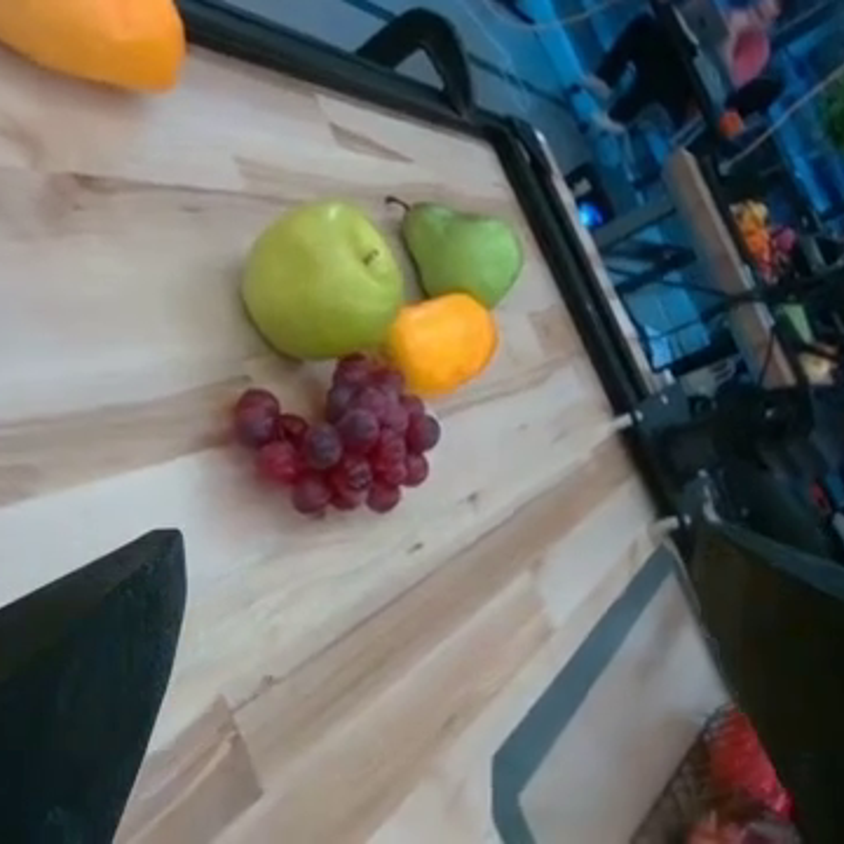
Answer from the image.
Q: Is the green apple near (324, 282) further left than the gripper is?
A: yep
Q: Operator question: is the red fruit near (277, 458) on the right of the gripper?
A: nope
Q: How far are the gripper fingertips from the green pear near (465, 247)? Answer in cm. Number only.
A: 41.9
